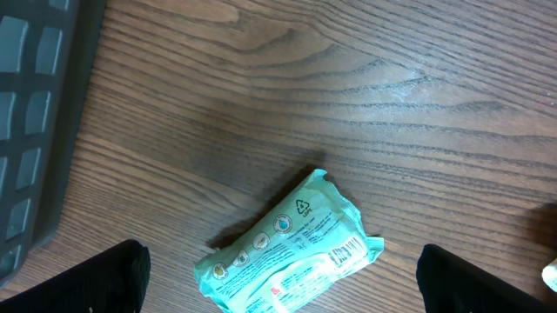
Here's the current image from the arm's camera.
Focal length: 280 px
In the photo, the green packet is found to the right of the gripper.
Centering the tool tip on the barcode label calls for a sideways translation of 49 mm right.
In the pointing direction, the distance still to close between the jaws and the green packet is 76 mm.
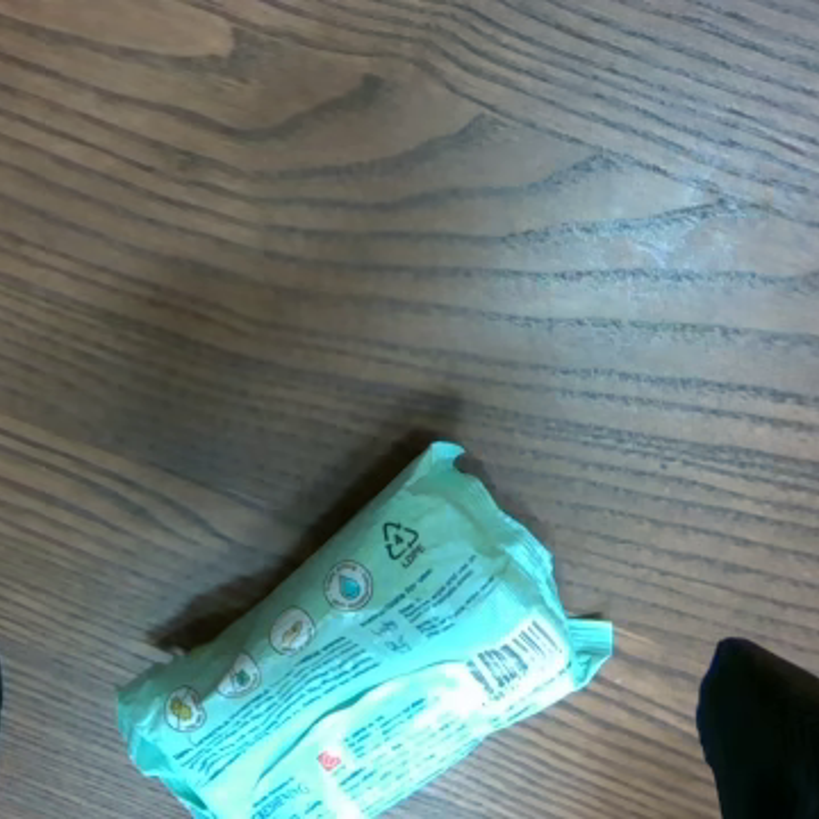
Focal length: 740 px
In the photo, the green packet is found to the right of the gripper.
Centering the tool tip on the barcode label calls for a sideways translation of 50 mm right.
In the pointing direction, the distance still to close between the jaws and the barcode label is 77 mm.
